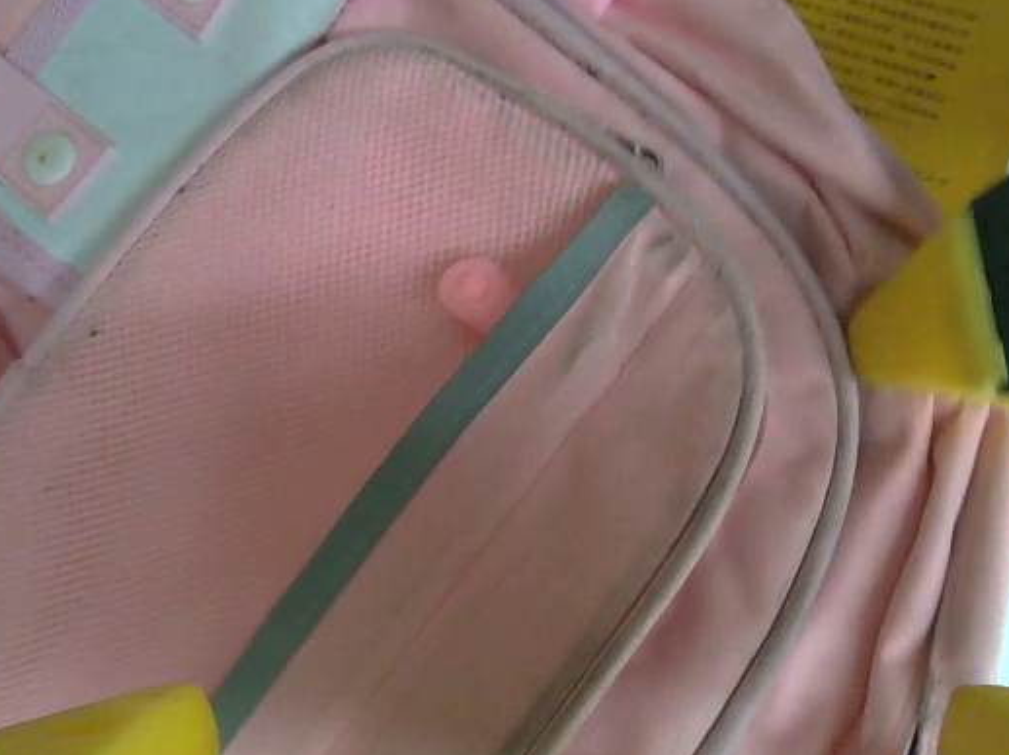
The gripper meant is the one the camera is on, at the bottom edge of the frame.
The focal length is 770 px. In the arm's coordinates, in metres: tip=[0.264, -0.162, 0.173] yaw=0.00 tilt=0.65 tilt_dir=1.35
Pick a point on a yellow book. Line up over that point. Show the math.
Yellow book: pixel (920, 69)
Going straight down, the gripper lands at: (509, 654)
Gap right in the picture ~ 0.151 m
Gap up in the picture ~ 0.200 m
Picture right, in the arm's axes = (cos(yaw), sin(yaw)) = (cos(0.00), sin(0.00)) = (1.000, 0.000)
Picture up, in the arm's axes = (-sin(yaw), cos(yaw)) = (0.000, 1.000)
Move = gap right * picture right + gap up * picture up = 0.151 * (1.000, 0.000) + 0.200 * (0.000, 1.000) = (0.151, 0.200) m
Target = tip + move = (0.264, -0.162) + (0.151, 0.200) = (0.415, 0.038) m
Distance to move = sqrt(0.151**2 + 0.200**2) = 0.251 m
Lined up before moving (within 0.02 m)? 0.251 >= 0.02, so no
